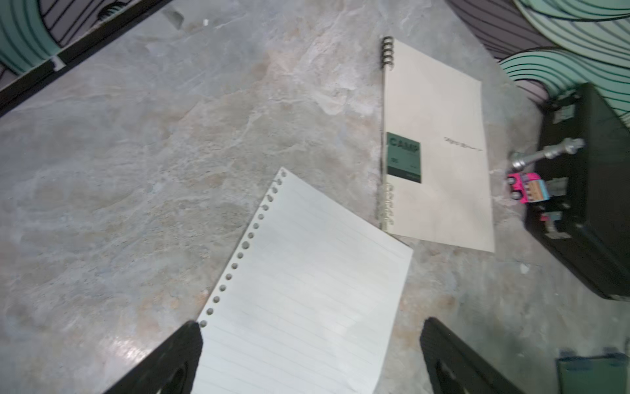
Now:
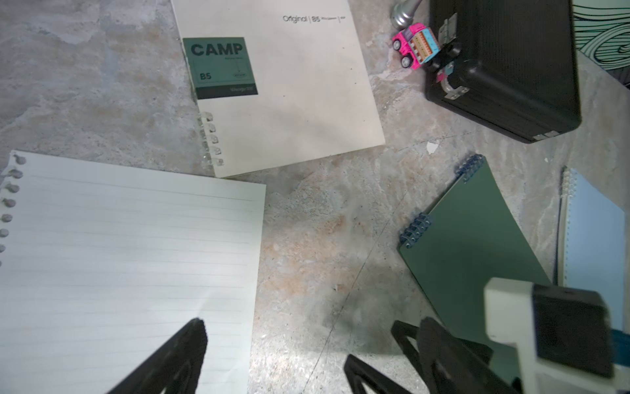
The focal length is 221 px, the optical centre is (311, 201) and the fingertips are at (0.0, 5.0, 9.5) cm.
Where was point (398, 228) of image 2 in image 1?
[491, 327]
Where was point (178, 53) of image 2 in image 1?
[378, 138]
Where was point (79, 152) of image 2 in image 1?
[312, 180]
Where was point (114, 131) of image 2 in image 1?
[333, 175]
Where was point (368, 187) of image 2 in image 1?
[475, 282]
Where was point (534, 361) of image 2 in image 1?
out of view
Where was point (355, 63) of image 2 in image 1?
[482, 184]
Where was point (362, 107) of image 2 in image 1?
[482, 218]
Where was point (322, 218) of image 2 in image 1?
[439, 292]
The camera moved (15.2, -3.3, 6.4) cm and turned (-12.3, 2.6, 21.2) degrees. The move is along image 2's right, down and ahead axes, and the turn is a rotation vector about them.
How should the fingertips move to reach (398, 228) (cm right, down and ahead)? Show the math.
In image 1: (491, 327)
Lens distortion: small
Corrected for the turn = (491, 327) rotated by (12.3, -2.6, -21.2) degrees = (487, 206)
Parallax in x = 487 − 398 = 89 px
Pixels from centre = 487 − 311 = 176 px
Depth = (focal length × move right − pixels from centre × move ahead) ÷ parallax = (221 × 15.2 − 176 × 6.4) ÷ 89 = (3359.2 − 1126.4) ÷ 89 = 2232.8 ÷ 89 = 25.1 cm
Right of the camera ≈ 10.0 cm
Down from the camera ≈ 2.9 cm
Offset = (right, down, depth) − fingertips = (10.0, 2.9, 25.1) − (0.0, 5.0, 9.5) = (10.0, -2.1, 15.6) cm
Between the fingers? no
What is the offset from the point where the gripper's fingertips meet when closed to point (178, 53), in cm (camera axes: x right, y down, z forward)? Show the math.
In image 1: (378, 138)
Lens distortion: small
Corrected for the turn = (378, 138) rotated by (12.3, -2.6, -21.2) degrees = (335, 64)
Parallax in x = 335 − 178 = 157 px
Pixels from centre = 335 − 311 = 24 px
Depth = (focal length × move right − pixels from centre × move ahead) ÷ parallax = (221 × 15.2 − 24 × 6.4) ÷ 157 = (3359.2 − 153.6) ÷ 157 = 3205.6 ÷ 157 = 20.4 cm
Right of the camera ≈ -12.2 cm
Down from the camera ≈ -12.8 cm
Offset = (right, down, depth) − fingertips = (-12.2, -12.8, 20.4) − (0.0, 5.0, 9.5) = (-12.2, -17.8, 10.9) cm
Between the fingers? no
